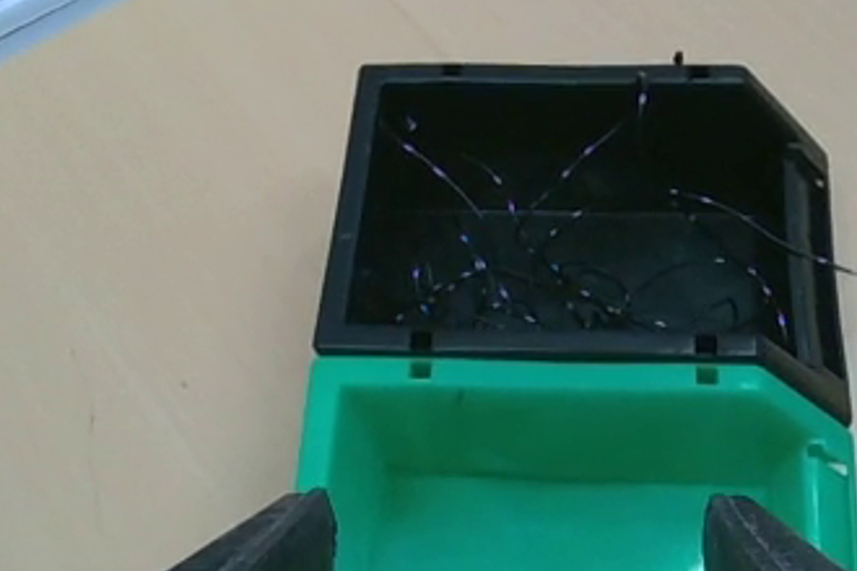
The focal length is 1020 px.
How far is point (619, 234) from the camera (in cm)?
41.9
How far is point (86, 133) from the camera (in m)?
0.461
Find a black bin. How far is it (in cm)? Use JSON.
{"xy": [533, 211], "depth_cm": 41.5}
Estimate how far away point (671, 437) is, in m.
0.342
